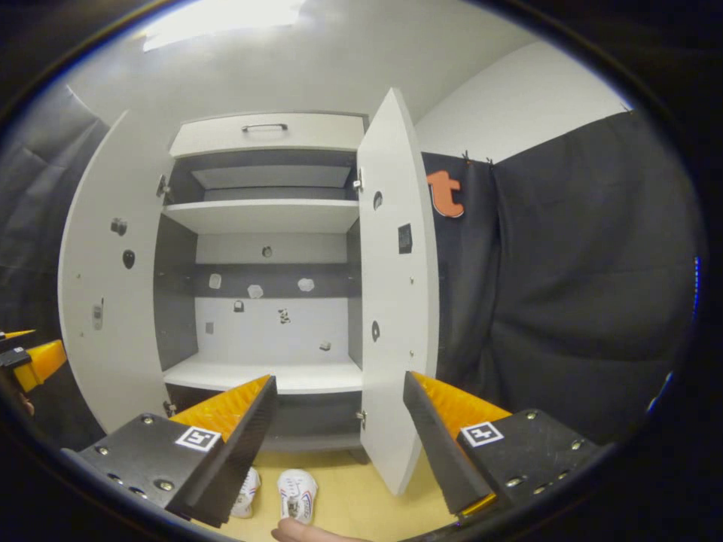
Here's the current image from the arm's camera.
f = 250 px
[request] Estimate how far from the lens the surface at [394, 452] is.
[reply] 28.3 cm
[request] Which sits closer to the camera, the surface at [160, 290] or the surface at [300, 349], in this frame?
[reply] the surface at [160, 290]
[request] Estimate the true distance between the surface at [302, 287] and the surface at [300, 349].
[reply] 23.3 cm
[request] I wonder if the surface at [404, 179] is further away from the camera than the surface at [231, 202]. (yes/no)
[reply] no
